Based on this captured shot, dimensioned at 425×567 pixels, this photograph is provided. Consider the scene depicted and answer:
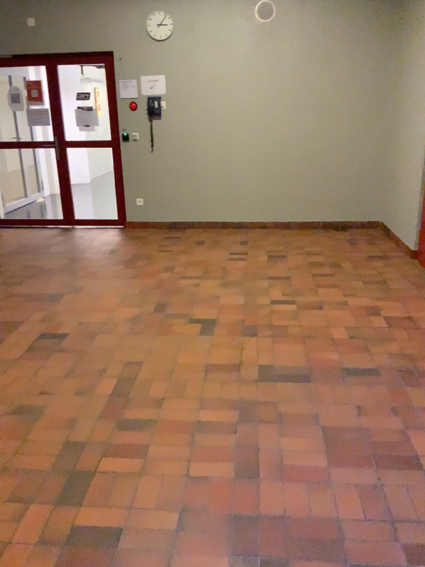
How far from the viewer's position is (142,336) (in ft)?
11.7

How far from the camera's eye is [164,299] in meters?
4.26

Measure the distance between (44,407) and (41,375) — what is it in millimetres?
365

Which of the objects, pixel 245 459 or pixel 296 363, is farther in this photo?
pixel 296 363

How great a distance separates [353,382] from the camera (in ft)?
9.68

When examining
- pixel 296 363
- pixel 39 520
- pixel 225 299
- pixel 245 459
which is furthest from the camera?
pixel 225 299

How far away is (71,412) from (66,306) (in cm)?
158

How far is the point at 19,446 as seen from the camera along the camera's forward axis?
2.43 meters

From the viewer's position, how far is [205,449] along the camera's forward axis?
2.41 metres

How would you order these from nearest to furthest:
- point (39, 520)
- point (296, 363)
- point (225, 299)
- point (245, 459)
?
1. point (39, 520)
2. point (245, 459)
3. point (296, 363)
4. point (225, 299)

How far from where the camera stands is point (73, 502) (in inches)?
82.1

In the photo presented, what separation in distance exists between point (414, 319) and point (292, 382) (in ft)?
4.43

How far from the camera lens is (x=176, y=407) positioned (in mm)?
2743

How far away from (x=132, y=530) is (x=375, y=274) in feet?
11.3

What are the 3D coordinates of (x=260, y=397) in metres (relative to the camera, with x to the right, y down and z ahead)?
(0.26, 0.62, 2.83)

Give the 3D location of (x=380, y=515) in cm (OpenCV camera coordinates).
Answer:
(64, 89, 201)

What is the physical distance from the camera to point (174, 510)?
2.04 m

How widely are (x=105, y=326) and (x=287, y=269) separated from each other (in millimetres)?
1932

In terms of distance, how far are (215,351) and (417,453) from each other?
1.39 meters

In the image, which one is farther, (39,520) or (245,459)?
(245,459)

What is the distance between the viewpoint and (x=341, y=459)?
2.33 metres

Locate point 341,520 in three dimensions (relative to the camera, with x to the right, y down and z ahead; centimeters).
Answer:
(49, 90, 199)

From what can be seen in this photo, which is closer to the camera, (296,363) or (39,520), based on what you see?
(39,520)
